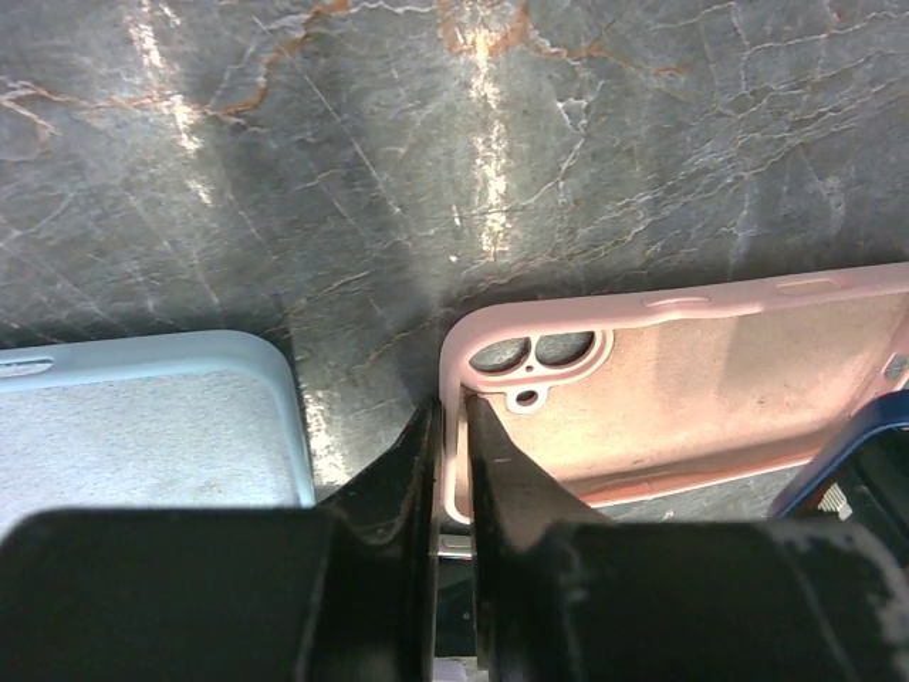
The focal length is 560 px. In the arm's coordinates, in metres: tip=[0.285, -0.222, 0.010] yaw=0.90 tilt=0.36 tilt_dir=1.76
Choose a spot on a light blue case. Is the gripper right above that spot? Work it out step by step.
Light blue case: at (175, 419)
Where the gripper would land: (456, 413)
Gap right in the image: about -0.068 m
Gap up in the image: about 0.010 m
Image right, in the arm's axes = (cos(yaw), sin(yaw)) = (cos(0.90), sin(0.90)) = (0.622, 0.783)
Image up, in the arm's axes = (-sin(yaw), cos(yaw)) = (-0.783, 0.622)
Move = gap right * image right + gap up * image up = -0.068 * (0.622, 0.783) + 0.010 * (-0.783, 0.622) = (-0.050, -0.047) m
Target = tip + move = (0.285, -0.222) + (-0.050, -0.047) = (0.235, -0.269) m
Length of the move = sqrt((-0.050)^2 + (-0.047)^2) = 0.069 m
Lined up (within 0.02 m)? 0.069 >= 0.02, so no
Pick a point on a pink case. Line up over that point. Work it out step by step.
Pink case: at (725, 382)
Where the gripper would land: (456, 413)
Gap right in the image: about 0.085 m
Gap up in the image: about -0.007 m, after correcting for the viewing angle (in raw pixels, the point is above the landing spot)
Image right, in the arm's axes = (cos(yaw), sin(yaw)) = (cos(0.90), sin(0.90)) = (0.622, 0.783)
Image up, in the arm's axes = (-sin(yaw), cos(yaw)) = (-0.783, 0.622)
Move = gap right * image right + gap up * image up = 0.085 * (0.622, 0.783) + (-0.007) * (-0.783, 0.622) = (0.058, 0.062) m
Target = tip + move = (0.285, -0.222) + (0.058, 0.062) = (0.343, -0.160) m
Length of the move = sqrt(0.058^2 + 0.062^2) = 0.085 m
Lined up already (within 0.02 m)? 0.085 >= 0.02, so no
